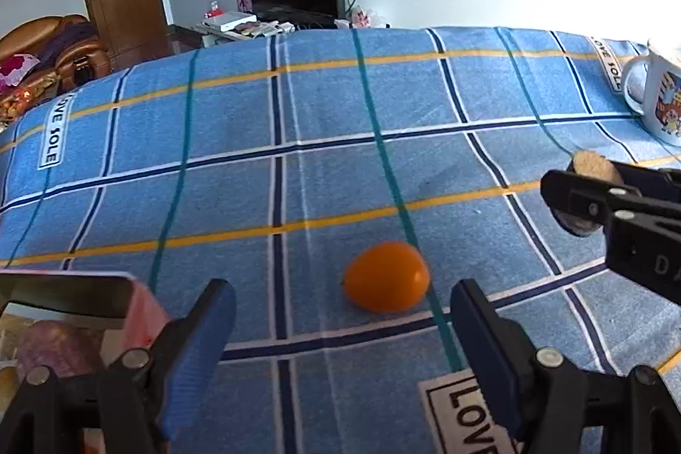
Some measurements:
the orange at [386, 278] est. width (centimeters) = 4
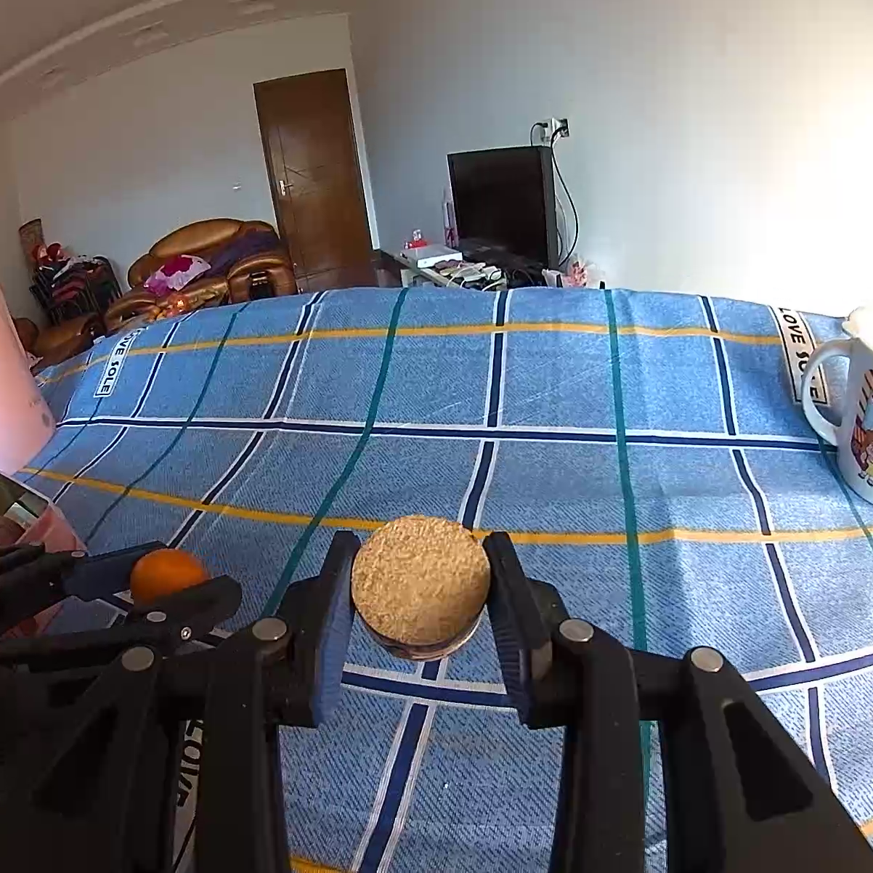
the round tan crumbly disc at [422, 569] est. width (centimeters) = 3
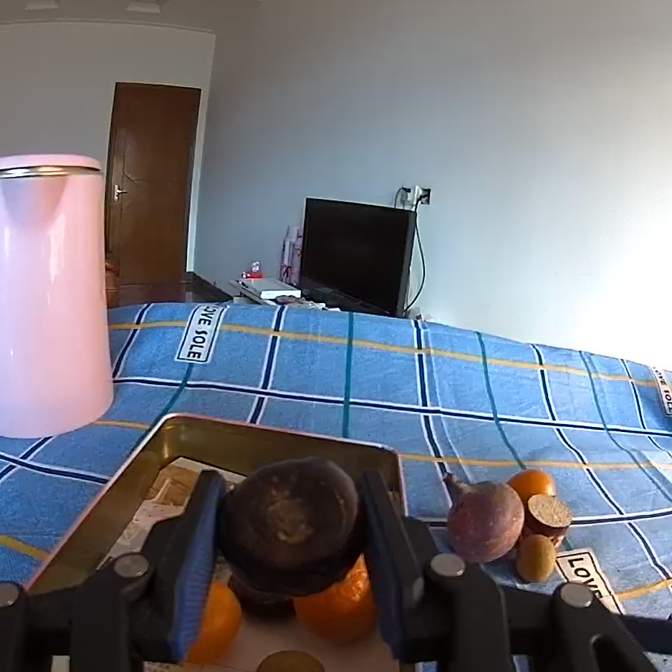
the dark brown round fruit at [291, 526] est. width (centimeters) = 4
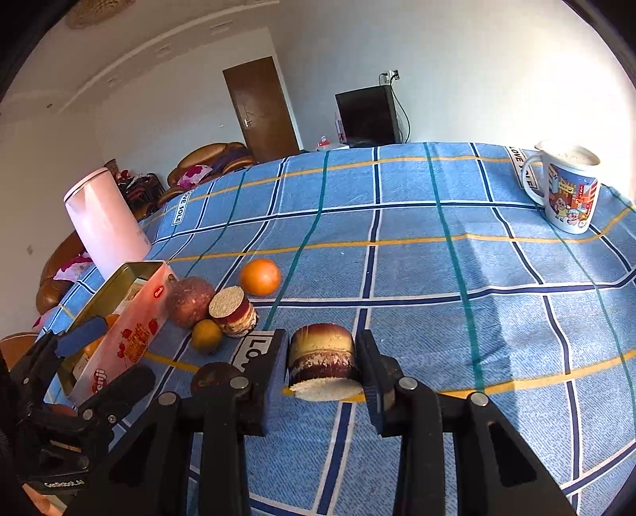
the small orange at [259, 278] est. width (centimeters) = 4
